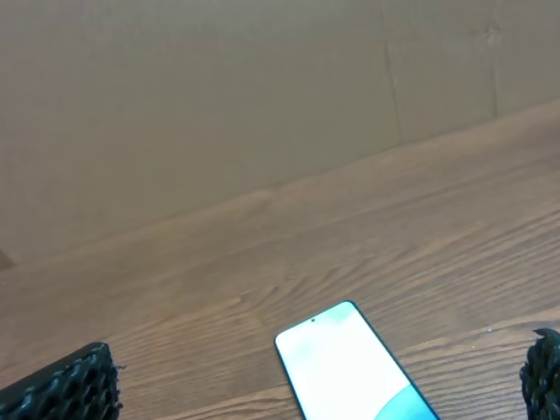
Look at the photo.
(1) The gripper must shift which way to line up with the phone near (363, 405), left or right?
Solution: right
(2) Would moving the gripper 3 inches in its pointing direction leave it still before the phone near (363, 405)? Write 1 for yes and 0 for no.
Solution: 1
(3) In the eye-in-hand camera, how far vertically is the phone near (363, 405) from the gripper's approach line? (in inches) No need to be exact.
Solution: down 6 inches
